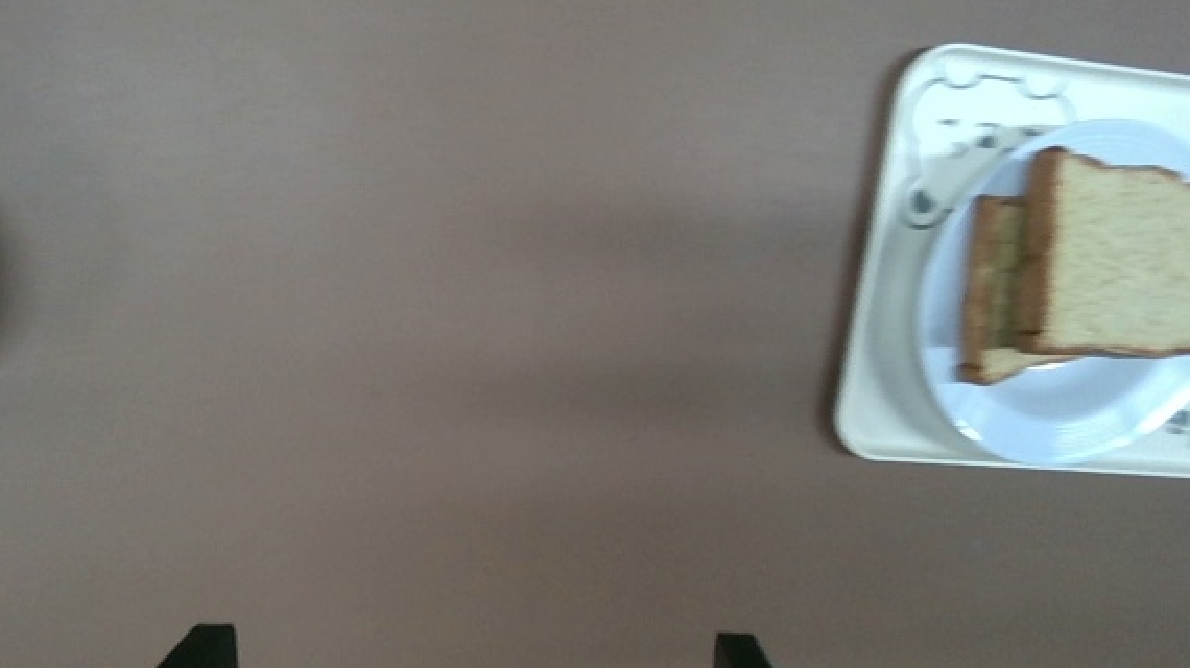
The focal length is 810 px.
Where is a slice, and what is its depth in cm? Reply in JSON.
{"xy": [1103, 282], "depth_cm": 45.9}
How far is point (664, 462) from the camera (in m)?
0.538
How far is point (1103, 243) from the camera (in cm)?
45.8
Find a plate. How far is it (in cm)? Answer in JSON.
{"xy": [1057, 414], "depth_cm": 56.1}
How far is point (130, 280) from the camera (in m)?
0.471
